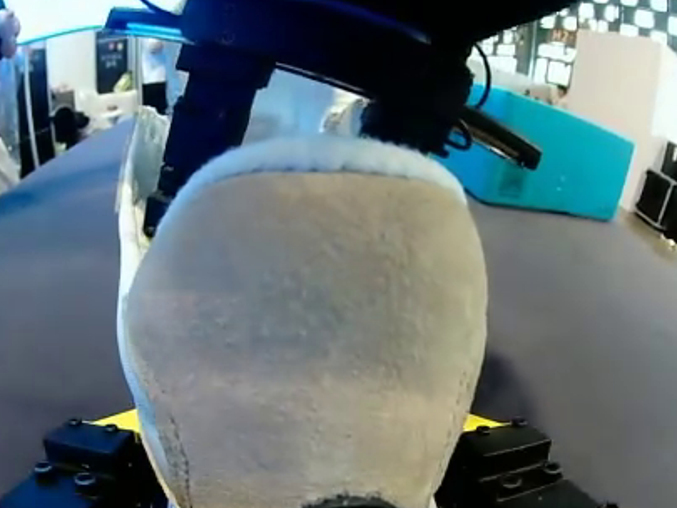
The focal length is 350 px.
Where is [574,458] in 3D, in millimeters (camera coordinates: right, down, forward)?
(119, 95, 121)

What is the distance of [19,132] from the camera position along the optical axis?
5.077 feet

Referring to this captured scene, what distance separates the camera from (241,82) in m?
0.082

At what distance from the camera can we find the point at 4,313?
0.149 metres

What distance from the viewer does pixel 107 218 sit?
0.273 m

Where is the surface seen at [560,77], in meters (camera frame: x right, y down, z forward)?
(3.896, -3.050, 4.613)

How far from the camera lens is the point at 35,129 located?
75.10 inches

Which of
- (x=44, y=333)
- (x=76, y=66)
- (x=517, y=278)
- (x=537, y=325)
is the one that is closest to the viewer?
(x=44, y=333)

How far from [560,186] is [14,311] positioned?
590 mm

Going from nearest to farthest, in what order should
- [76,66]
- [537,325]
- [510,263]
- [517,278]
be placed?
1. [537,325]
2. [517,278]
3. [510,263]
4. [76,66]

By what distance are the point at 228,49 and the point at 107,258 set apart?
0.209m

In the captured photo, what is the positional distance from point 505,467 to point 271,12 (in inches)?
4.77

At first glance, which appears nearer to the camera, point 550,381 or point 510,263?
point 550,381

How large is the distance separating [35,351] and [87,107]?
436.4 cm

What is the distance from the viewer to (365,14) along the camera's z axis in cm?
6.9

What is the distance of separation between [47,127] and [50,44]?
1.016m

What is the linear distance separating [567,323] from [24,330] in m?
0.363

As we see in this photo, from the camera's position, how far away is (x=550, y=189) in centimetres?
40.7

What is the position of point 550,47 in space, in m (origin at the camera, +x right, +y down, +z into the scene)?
(3.896, -3.707, 4.653)

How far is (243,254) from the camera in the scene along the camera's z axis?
0.050 metres

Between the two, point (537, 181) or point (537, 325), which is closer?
point (537, 325)

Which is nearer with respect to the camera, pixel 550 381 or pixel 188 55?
pixel 188 55

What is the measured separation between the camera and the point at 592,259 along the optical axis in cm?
32.0
